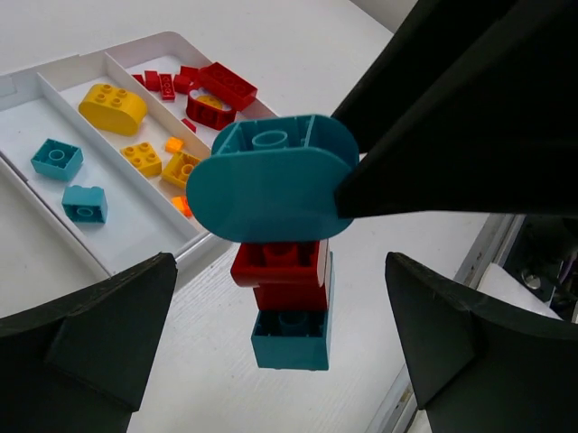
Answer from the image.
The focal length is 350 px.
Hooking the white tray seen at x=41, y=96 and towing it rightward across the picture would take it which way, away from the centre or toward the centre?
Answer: Toward the centre.
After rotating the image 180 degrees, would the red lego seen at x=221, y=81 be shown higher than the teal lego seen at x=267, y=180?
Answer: No.
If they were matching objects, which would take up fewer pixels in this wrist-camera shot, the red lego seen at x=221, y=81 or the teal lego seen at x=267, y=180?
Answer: The red lego.
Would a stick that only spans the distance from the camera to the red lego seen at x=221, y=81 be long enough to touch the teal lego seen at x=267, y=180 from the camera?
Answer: Yes.
